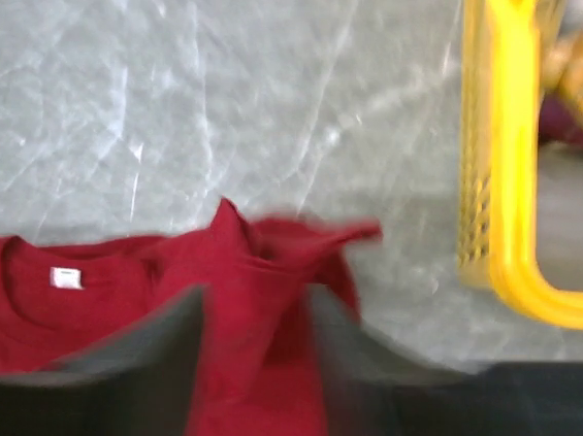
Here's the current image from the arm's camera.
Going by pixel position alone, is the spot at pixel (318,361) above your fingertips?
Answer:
no
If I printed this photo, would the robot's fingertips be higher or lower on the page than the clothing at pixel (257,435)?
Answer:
higher
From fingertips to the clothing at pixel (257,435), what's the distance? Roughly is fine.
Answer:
approximately 290 millimetres
